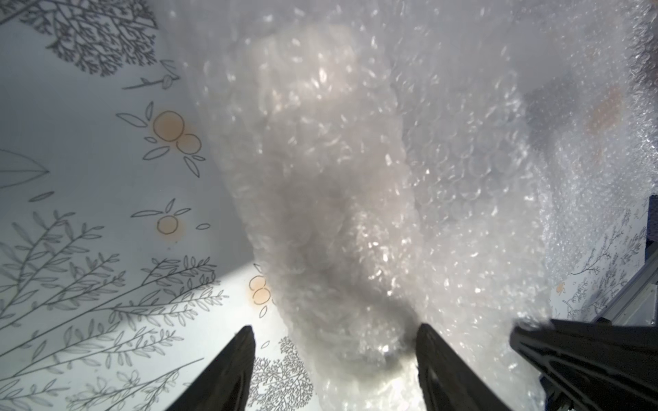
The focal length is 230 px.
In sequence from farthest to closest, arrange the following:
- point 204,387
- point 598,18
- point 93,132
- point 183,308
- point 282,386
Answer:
point 598,18 → point 282,386 → point 183,308 → point 93,132 → point 204,387

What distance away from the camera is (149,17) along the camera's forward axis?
0.313 ft

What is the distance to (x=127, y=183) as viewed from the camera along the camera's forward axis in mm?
100

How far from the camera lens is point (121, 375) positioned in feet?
0.355

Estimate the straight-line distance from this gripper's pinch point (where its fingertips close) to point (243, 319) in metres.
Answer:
0.059

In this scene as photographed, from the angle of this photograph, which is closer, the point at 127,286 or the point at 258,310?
the point at 127,286

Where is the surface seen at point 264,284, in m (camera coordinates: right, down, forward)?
(-0.037, 0.042, 0.129)

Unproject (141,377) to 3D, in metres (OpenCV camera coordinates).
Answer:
(-0.092, 0.079, 0.112)

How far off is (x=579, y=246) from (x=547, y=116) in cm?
16.6

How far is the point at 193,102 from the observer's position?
0.345 ft

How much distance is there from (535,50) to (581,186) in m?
0.161

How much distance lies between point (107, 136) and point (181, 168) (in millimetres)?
28

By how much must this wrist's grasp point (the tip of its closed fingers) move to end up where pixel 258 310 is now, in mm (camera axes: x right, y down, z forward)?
(-41, 6, 35)

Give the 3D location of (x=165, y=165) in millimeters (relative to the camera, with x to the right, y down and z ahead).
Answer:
(-75, -17, 104)

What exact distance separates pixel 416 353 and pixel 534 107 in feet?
0.744

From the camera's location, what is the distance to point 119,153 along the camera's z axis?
98 mm

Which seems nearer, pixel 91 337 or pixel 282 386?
pixel 91 337

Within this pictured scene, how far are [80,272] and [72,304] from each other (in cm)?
1.3

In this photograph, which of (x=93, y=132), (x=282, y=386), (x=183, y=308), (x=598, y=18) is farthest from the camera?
(x=598, y=18)

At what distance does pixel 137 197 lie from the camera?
0.334 ft

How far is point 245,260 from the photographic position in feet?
0.405

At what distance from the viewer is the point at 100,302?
0.102 meters

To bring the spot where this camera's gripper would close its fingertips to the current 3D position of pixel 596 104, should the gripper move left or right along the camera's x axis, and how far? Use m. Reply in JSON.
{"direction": "right", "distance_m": 0.284}

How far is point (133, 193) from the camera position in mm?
101

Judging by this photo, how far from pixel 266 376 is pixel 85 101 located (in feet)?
0.504

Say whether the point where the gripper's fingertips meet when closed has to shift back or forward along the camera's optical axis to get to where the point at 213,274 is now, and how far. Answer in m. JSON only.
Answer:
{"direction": "forward", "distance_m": 0.023}

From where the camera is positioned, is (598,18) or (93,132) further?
(598,18)
